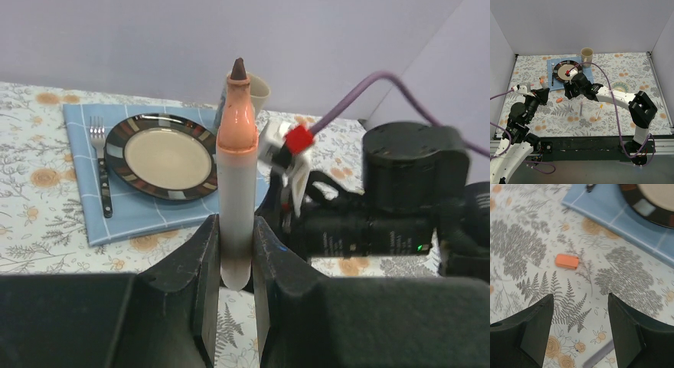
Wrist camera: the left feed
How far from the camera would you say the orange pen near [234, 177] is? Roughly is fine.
10cm
